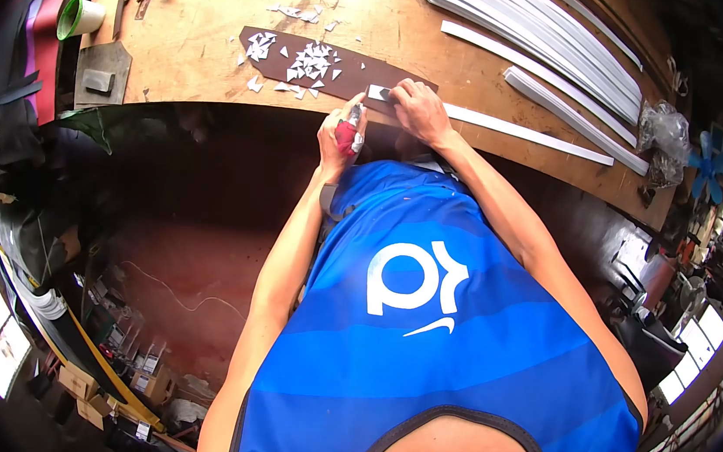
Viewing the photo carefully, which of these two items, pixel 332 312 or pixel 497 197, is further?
pixel 497 197

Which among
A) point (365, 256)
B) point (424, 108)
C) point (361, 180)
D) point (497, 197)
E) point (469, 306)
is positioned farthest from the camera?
point (361, 180)

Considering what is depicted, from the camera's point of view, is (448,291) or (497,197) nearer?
(448,291)

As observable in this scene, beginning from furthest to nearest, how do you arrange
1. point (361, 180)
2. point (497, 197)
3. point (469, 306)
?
point (361, 180) → point (497, 197) → point (469, 306)

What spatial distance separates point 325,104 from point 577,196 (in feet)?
6.171

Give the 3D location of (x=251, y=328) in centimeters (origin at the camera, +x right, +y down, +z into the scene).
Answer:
(-13.7, 12.7, 29.8)

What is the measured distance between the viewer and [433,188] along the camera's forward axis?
1.221ft

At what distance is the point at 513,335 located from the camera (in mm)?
179

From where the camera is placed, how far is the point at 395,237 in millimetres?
295

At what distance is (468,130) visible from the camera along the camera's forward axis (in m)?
0.513

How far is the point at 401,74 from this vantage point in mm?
459

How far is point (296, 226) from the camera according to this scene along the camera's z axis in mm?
403

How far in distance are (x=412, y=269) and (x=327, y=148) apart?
0.263 m

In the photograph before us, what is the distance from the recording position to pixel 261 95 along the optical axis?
469 millimetres

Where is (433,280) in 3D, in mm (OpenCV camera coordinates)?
(71, 54, 257)

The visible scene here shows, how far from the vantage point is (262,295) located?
0.347m

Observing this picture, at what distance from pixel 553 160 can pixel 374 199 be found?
20.38 inches

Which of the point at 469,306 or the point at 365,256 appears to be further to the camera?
the point at 365,256

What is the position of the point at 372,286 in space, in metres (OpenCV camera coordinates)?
(0.011, 0.059, 0.255)

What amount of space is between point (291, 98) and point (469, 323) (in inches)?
19.25

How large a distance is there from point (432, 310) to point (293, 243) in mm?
234

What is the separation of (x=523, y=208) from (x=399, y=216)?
180 mm

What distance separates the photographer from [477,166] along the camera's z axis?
0.382 metres
